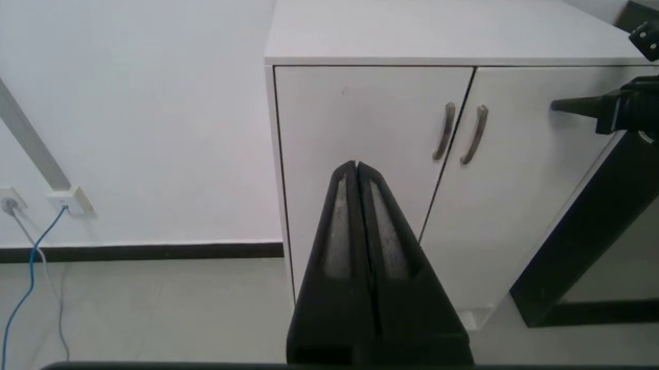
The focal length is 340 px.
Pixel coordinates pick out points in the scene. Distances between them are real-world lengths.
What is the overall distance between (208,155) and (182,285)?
0.478 meters

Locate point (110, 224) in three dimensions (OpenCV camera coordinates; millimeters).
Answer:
(-668, 119, 1036)

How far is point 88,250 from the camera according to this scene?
110.4 cm

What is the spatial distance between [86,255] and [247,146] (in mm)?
724

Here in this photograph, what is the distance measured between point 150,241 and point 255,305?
399 millimetres

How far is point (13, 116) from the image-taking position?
0.767 metres

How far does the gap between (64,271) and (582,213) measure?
1503 millimetres

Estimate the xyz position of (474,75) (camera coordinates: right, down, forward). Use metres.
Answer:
(0.190, -0.144, 0.454)

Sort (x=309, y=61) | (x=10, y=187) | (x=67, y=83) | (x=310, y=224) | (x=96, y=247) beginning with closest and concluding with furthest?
(x=309, y=61)
(x=310, y=224)
(x=67, y=83)
(x=10, y=187)
(x=96, y=247)

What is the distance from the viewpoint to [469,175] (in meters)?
0.576

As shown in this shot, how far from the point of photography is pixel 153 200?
3.208 ft

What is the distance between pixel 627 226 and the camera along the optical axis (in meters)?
0.680

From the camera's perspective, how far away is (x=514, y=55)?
1.440 ft

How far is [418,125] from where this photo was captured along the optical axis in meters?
0.499

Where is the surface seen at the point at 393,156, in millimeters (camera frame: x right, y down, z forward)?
(99, -45, 534)

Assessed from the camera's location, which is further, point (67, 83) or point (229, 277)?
point (229, 277)

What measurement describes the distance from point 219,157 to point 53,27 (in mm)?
408

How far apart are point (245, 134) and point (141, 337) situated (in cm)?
67.1

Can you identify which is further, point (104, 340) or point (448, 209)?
point (104, 340)

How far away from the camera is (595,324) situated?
105.5 cm

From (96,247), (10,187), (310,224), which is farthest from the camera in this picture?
(96,247)

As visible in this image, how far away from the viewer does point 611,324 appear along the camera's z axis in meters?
1.071

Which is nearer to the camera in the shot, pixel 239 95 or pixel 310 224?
pixel 310 224
